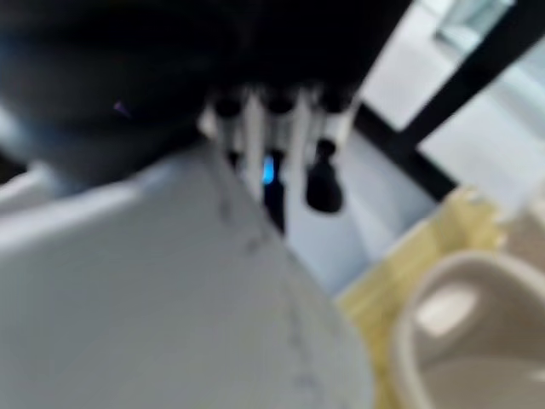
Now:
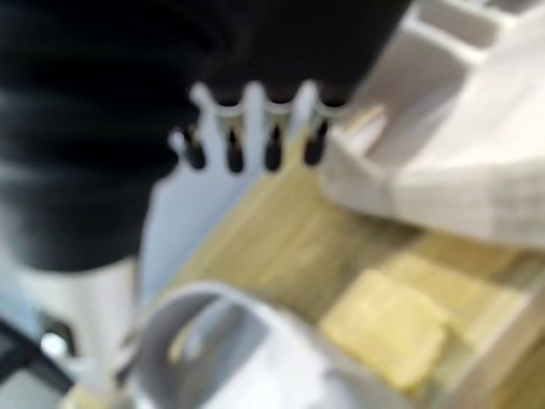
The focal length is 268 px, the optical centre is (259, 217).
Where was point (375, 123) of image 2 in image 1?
[432, 322]
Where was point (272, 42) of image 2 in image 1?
on the gripper
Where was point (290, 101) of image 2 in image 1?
on the gripper
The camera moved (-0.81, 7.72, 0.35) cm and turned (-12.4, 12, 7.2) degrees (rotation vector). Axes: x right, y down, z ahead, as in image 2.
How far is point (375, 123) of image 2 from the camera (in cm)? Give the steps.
In image 1: (432, 322)
Lens distortion: small
Without the rotation = (432, 322) rotated by (12.4, -12, -7.2) degrees = (362, 237)
Disparity in y = 237 − 123 = 114 px
Pixels from centre = 237 − 217 = 20 px
Depth = (focal length × move down − pixels from centre × move ahead) ÷ disparity = (268 × 7.72 − 20 × 0.35) ÷ 114 = (2068.96 − 7) ÷ 114 = 2061.96 ÷ 114 = 18.1 cm
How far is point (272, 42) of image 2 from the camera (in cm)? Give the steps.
In image 1: it moves with the camera, so can't triangulate
Depth by eye ≈ 6.3 cm
